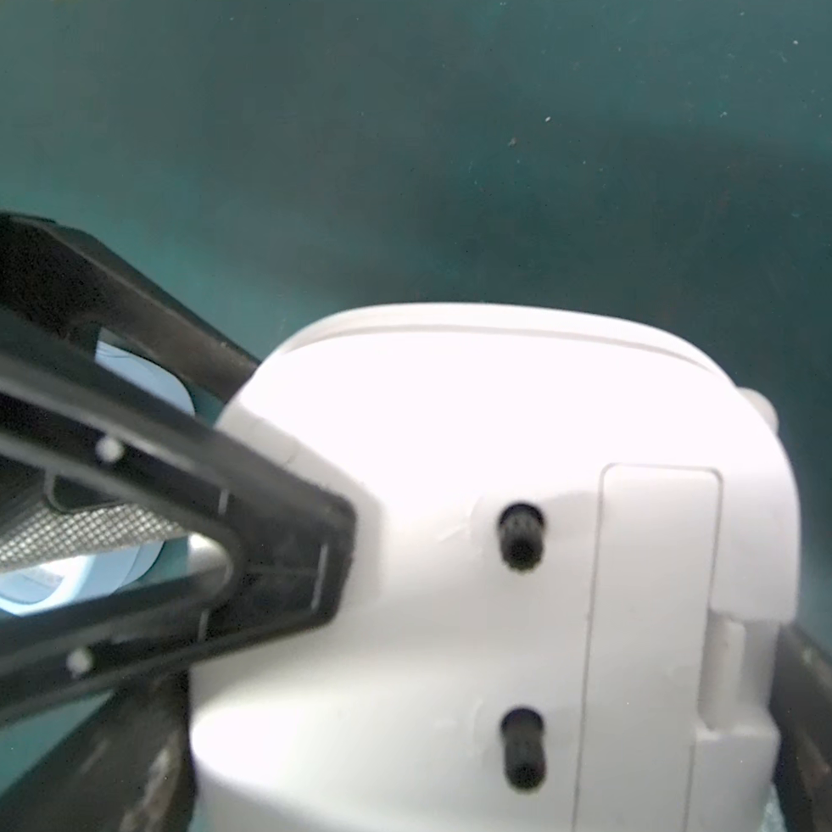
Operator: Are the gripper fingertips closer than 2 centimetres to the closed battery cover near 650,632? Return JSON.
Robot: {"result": false}
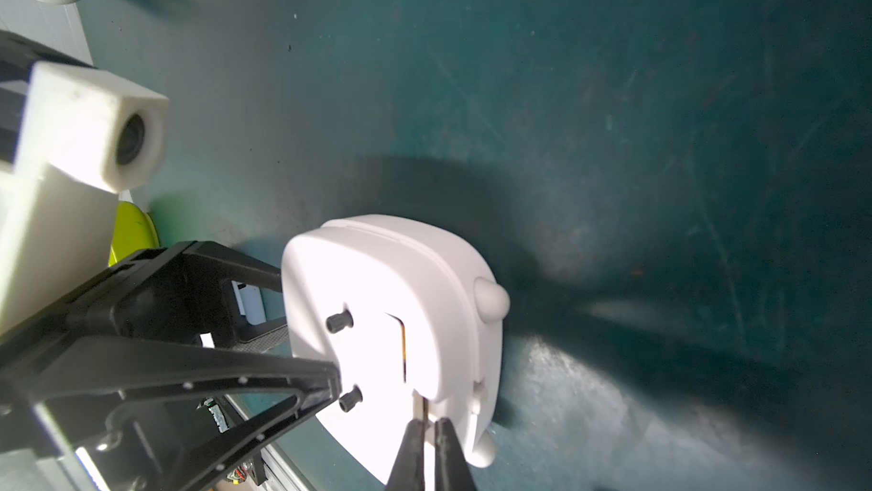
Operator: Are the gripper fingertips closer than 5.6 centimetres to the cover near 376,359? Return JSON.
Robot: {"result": true}
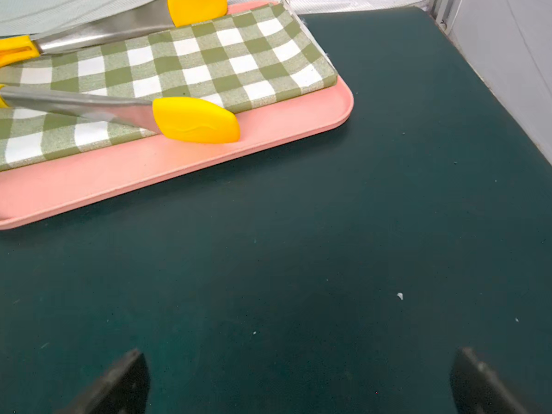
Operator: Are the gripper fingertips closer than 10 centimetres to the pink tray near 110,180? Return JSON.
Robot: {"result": false}
